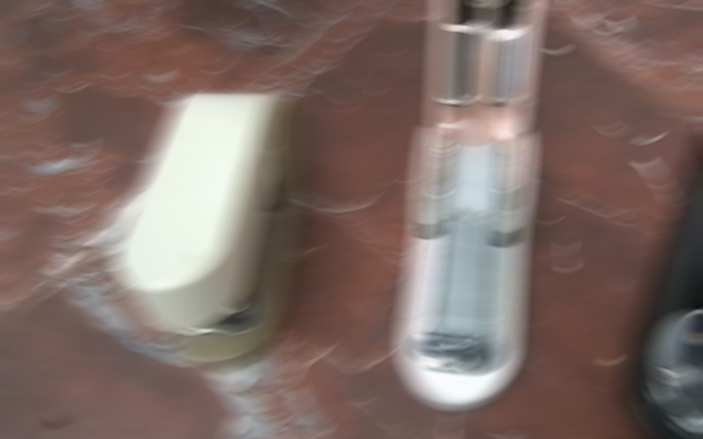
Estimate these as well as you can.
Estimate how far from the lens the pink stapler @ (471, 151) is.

146 mm.

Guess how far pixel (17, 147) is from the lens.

197 mm.

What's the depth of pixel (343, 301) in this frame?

157 mm.

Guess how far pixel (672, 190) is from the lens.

156 mm.

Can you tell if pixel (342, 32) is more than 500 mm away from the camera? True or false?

False.

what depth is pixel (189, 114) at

149 mm.

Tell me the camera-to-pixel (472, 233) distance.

140 mm.

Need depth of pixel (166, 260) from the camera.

124 mm.

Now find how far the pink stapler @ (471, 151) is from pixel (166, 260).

75 mm.

